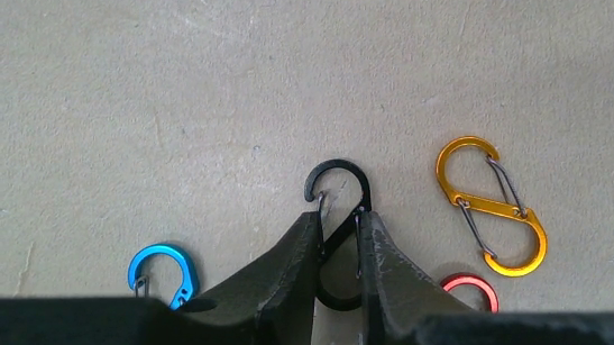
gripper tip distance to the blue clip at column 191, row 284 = 5.6 centimeters.
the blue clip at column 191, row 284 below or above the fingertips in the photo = Below.
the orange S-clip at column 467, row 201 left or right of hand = Right.
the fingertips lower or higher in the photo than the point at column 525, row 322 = Higher.
